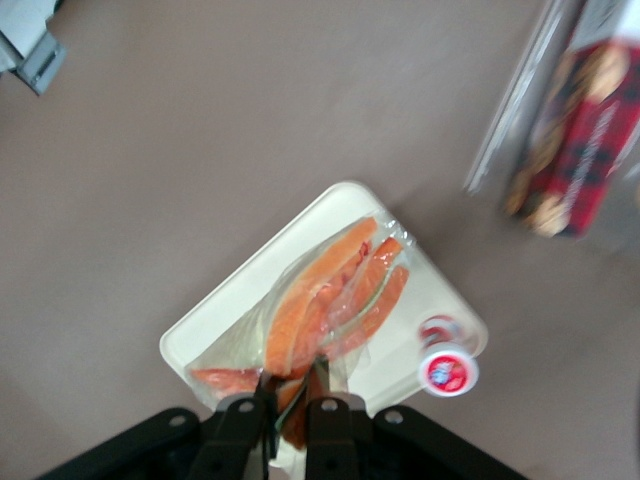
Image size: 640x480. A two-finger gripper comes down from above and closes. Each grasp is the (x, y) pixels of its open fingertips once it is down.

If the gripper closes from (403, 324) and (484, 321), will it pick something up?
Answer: No

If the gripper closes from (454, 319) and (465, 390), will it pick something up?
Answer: Yes

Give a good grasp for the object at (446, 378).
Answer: [[406, 348], [486, 359]]

